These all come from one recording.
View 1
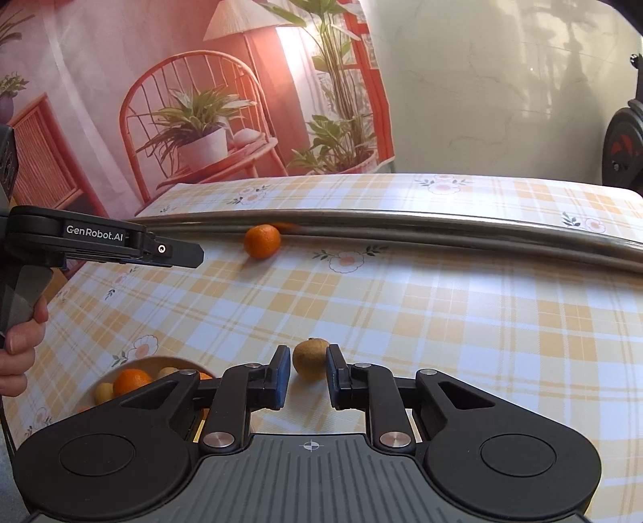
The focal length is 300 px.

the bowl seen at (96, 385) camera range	19 cm
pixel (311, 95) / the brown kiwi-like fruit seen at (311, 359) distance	90 cm
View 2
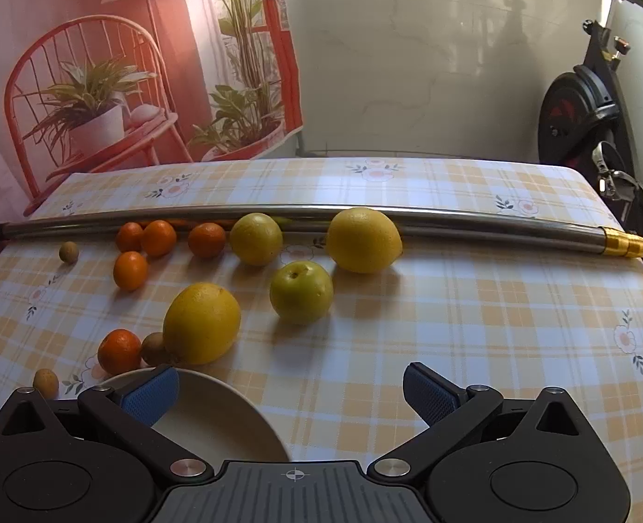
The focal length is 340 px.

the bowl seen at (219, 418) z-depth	20 cm
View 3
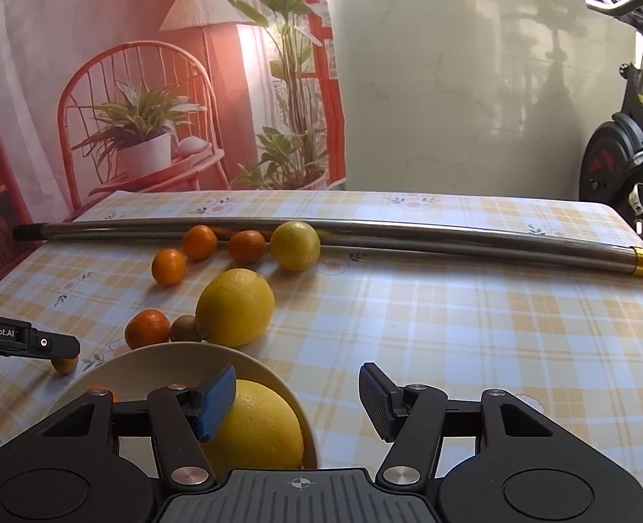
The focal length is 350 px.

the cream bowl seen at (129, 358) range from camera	23 cm
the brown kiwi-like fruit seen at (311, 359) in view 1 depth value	16 cm
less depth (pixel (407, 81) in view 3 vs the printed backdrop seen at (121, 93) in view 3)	the printed backdrop seen at (121, 93) in view 3
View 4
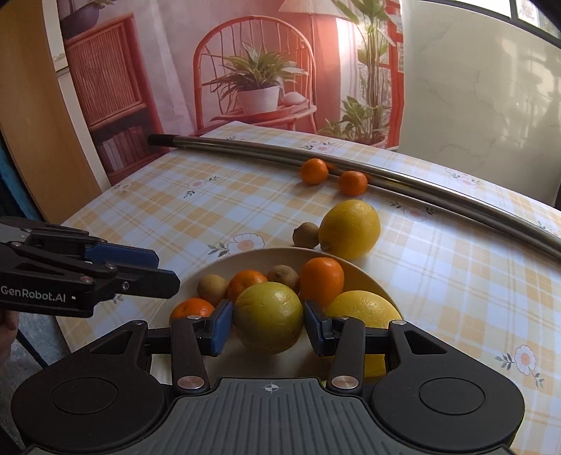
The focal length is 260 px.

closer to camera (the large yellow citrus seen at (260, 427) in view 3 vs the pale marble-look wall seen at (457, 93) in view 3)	the large yellow citrus
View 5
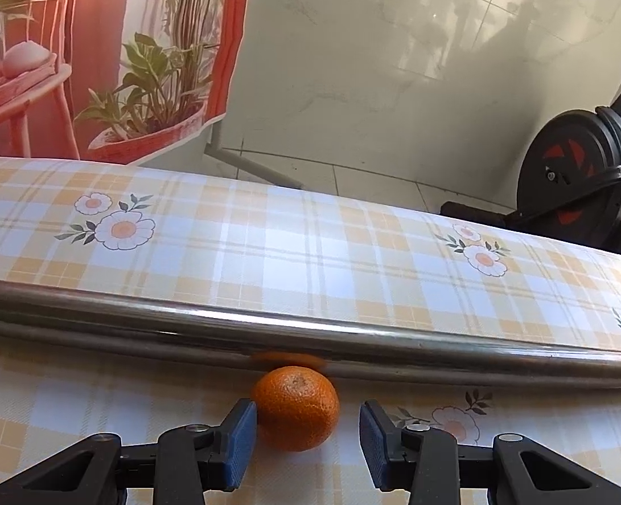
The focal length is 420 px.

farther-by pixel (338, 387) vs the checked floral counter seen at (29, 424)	5 cm
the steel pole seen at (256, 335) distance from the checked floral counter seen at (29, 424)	11 cm
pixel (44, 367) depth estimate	17 cm
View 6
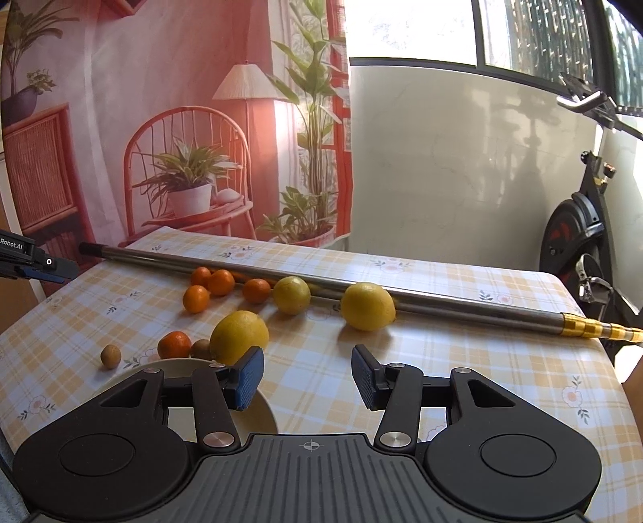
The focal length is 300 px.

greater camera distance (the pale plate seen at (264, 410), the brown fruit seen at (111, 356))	the brown fruit
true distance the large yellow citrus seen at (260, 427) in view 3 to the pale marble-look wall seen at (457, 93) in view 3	136 cm
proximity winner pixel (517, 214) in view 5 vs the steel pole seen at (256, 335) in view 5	the steel pole seen at (256, 335) in view 5
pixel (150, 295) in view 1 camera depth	31 cm
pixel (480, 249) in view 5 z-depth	33 cm
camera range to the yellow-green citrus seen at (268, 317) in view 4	13 cm
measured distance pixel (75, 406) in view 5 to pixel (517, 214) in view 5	132 cm
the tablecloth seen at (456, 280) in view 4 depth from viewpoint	21 cm
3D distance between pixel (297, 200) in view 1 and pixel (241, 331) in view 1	21 cm
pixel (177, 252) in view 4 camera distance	29 cm
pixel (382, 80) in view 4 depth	84 cm
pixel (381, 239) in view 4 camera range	26 cm
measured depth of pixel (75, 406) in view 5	16 cm
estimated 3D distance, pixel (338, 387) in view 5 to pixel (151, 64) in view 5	76 cm
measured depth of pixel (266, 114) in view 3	98 cm
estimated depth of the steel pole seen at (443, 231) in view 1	23 cm
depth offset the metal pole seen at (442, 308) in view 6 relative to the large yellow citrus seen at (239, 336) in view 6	6 cm
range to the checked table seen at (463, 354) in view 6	29 cm
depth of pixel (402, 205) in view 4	30 cm
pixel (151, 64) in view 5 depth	73 cm
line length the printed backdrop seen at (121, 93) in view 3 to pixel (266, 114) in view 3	43 cm
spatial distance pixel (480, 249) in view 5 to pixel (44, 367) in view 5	32 cm
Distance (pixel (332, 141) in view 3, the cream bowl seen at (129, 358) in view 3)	110 cm
